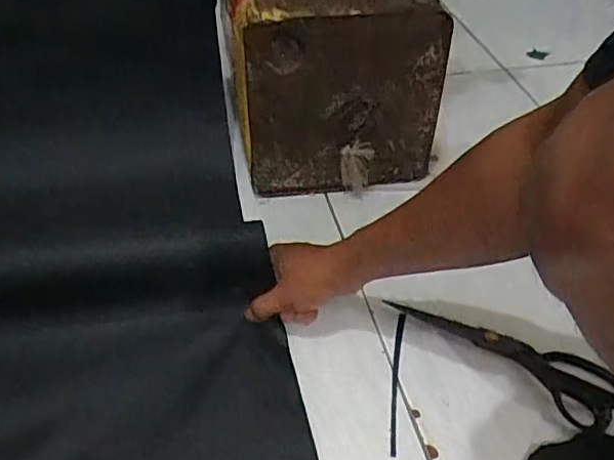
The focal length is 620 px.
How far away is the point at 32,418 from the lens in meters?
0.554

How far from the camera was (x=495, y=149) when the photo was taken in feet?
1.458

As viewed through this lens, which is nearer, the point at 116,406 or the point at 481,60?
the point at 116,406

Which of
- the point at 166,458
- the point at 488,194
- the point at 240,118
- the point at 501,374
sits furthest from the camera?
the point at 240,118

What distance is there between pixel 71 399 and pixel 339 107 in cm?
42.7

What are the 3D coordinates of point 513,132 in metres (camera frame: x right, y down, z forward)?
(0.145, -0.068, 0.433)

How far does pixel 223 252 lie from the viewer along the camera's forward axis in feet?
1.991

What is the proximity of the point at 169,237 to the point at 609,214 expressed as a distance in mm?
438

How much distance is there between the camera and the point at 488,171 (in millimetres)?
455

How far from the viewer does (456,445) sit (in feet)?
1.820

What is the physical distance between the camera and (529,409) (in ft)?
1.891

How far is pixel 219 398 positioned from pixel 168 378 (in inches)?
2.07

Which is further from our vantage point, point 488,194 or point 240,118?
point 240,118

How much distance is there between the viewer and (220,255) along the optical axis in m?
0.608

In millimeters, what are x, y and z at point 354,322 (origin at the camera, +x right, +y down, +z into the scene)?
(51, 99, 665)

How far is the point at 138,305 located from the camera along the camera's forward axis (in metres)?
0.626

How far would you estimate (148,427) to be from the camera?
55.8 cm

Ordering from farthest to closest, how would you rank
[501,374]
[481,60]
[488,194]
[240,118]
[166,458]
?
[481,60] > [240,118] > [501,374] > [166,458] > [488,194]

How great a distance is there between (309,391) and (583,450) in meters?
0.254

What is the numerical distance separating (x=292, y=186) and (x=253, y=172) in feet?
0.179

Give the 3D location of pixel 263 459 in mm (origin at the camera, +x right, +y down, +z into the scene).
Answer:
(-37, 200, 542)

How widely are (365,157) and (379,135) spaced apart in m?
0.034
